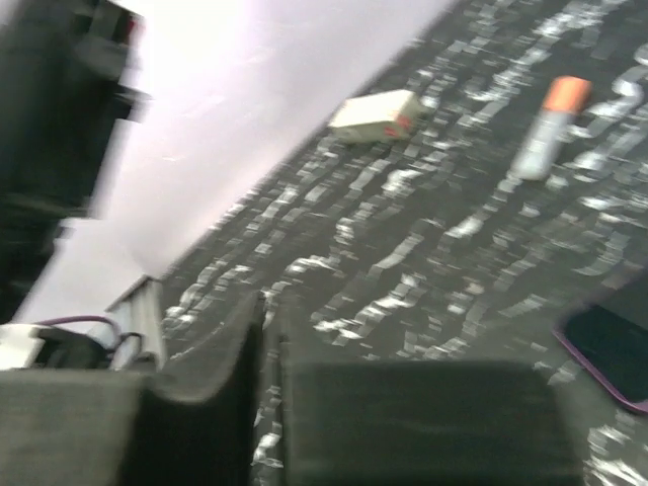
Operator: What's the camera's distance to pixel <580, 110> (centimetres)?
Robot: Around 41.5 cm.
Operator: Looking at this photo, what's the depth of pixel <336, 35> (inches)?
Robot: Around 27.6 in.
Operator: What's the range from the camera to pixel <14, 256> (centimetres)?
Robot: Around 25.8 cm.
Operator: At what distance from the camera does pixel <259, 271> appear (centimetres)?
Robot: Around 55.0 cm.
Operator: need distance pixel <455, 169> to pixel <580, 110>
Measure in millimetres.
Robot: Around 118 mm.
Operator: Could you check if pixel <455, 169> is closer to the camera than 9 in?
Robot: Nope.
